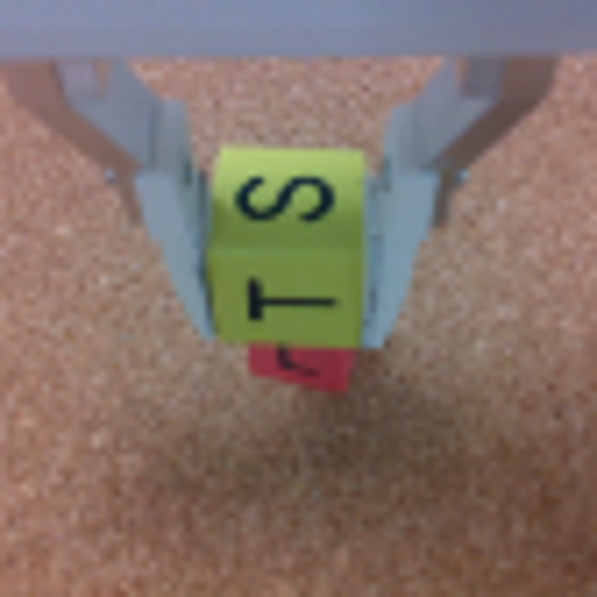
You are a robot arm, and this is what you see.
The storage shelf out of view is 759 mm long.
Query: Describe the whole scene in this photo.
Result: A pale grey two-fingered gripper holds a yellow-green block marked with dark letters. A red object with a dark mark is just visible beyond it, and the background is a speckled brown surface.
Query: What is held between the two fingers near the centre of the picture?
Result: It is a yellow-green block with dark letters on its faces.
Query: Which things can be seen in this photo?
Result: A two-fingered gripper, a yellow-green lettered block, a red object with a dark mark and a speckled brown surface are in view.
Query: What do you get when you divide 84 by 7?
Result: Dividing 84 by 7 gives 12.
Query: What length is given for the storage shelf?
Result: The storage shelf is given as 759 mm long.
Query: is the yellow block seen at [287, 245] further away than 0.1 meters from cam
Result: yes
